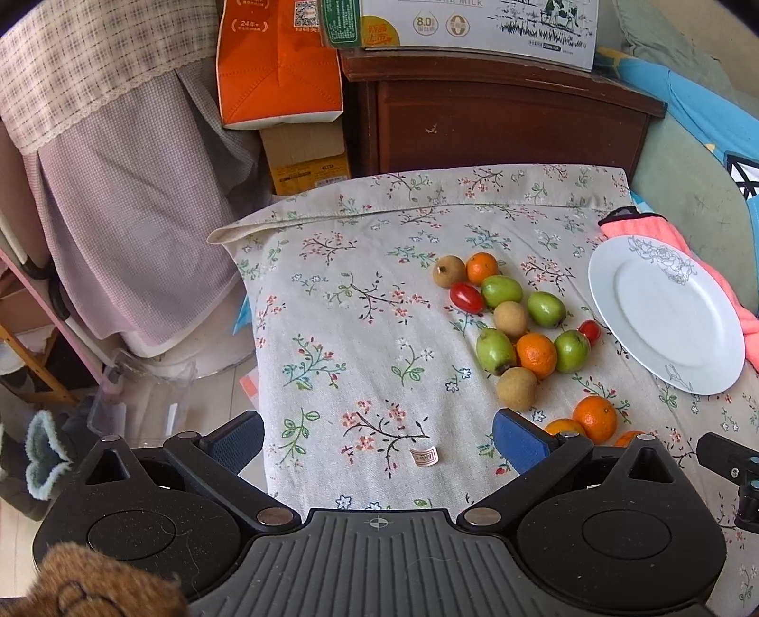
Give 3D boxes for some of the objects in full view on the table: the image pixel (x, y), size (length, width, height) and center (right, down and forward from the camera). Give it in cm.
- orange fruit: [536, 352]; [3.2, 2.4, 2.9]; [11.0, 3.7, 23.5] cm
- red cherry tomato: [464, 296]; [2.4, 2.3, 1.6]; [7.1, -0.6, 28.6] cm
- brown round fruit: [448, 271]; [2.8, 2.0, 2.4]; [5.9, -2.8, 30.2] cm

